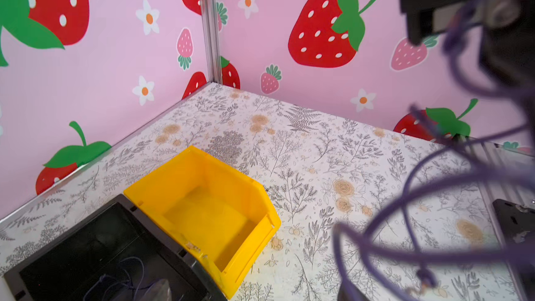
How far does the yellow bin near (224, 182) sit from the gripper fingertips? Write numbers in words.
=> Twenty-three centimetres
